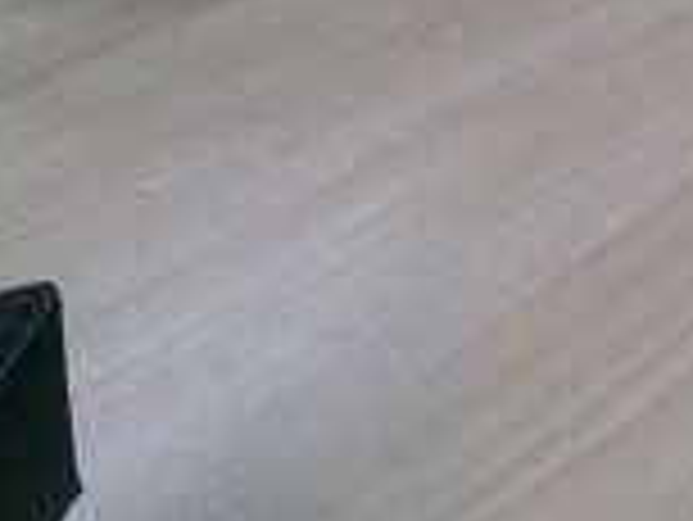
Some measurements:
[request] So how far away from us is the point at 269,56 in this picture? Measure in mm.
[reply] 188 mm
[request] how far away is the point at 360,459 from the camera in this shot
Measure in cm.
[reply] 15.0 cm
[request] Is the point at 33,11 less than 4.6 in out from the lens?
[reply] no
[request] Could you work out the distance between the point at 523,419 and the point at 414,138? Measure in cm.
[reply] 5.8 cm
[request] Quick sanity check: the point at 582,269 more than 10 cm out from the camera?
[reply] yes
